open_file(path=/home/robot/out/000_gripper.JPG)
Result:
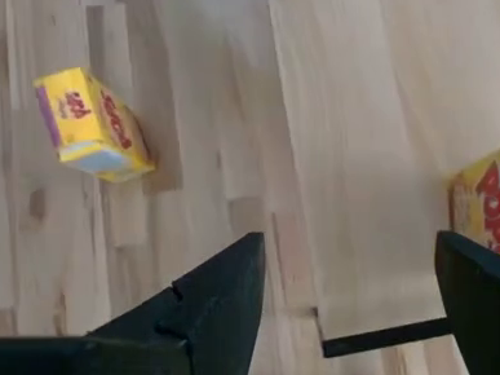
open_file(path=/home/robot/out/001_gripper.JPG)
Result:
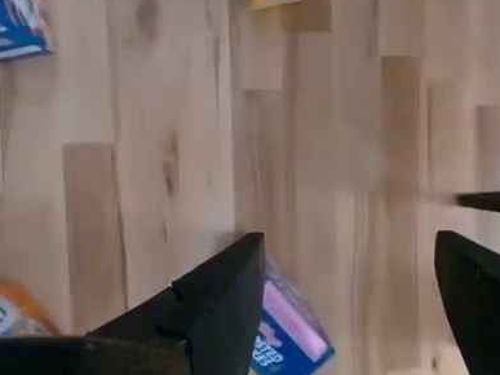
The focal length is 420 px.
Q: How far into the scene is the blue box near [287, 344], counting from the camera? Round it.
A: About 24 cm.
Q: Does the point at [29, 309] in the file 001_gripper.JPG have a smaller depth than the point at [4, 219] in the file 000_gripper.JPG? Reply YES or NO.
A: YES.
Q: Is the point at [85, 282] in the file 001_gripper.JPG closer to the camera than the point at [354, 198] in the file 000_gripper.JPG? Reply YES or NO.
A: NO.
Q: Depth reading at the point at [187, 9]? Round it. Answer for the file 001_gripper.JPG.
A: About 35 cm.
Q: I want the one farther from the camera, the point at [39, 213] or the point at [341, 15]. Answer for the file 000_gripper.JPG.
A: The point at [39, 213].
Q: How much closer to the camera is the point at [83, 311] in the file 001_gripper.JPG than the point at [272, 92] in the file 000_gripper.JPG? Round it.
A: 11 cm.
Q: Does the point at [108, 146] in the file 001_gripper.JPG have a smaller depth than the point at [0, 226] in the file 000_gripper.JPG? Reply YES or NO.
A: YES.
